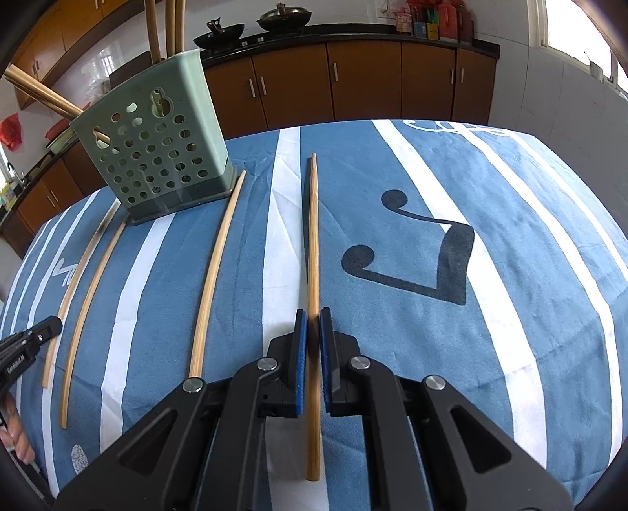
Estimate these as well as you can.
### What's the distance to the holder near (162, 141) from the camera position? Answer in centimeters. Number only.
15.5

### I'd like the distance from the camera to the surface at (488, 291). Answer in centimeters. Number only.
12.3

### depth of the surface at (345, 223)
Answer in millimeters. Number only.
173

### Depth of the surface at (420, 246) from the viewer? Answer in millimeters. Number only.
152

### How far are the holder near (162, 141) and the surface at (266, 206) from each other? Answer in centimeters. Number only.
10.8

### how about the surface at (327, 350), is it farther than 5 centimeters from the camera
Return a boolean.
True

